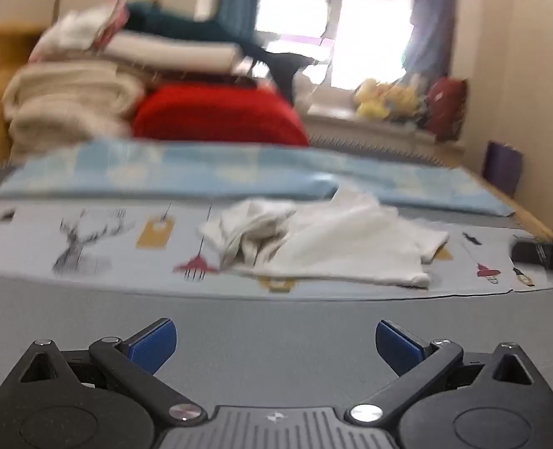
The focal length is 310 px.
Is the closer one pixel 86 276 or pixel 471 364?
pixel 471 364

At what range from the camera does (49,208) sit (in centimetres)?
69.9

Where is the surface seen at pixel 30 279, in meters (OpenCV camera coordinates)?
(-0.453, 0.091, 0.436)

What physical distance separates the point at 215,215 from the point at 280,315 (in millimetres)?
349

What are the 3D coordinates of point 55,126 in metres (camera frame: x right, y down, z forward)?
(-0.756, -0.353, 0.839)

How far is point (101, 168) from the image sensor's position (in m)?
0.850

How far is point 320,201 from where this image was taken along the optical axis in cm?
83.1

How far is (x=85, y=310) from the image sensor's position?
1.301ft

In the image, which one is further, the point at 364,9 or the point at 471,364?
the point at 364,9

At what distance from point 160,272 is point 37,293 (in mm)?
234

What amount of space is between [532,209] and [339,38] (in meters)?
1.740

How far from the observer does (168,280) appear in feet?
1.601

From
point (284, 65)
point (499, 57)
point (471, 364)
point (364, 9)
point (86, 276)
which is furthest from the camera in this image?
point (364, 9)

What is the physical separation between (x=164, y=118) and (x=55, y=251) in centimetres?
53.6

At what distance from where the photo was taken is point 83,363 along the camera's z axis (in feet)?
0.254

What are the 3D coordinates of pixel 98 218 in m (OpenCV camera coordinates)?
(-0.428, -0.022, 0.666)

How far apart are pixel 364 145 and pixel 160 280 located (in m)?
1.300

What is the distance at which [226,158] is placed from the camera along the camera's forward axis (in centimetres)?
94.2

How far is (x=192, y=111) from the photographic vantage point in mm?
885

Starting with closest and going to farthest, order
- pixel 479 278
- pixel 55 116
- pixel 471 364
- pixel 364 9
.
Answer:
pixel 471 364 → pixel 479 278 → pixel 55 116 → pixel 364 9

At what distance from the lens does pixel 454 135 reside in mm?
1481

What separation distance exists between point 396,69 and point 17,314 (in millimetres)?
2452
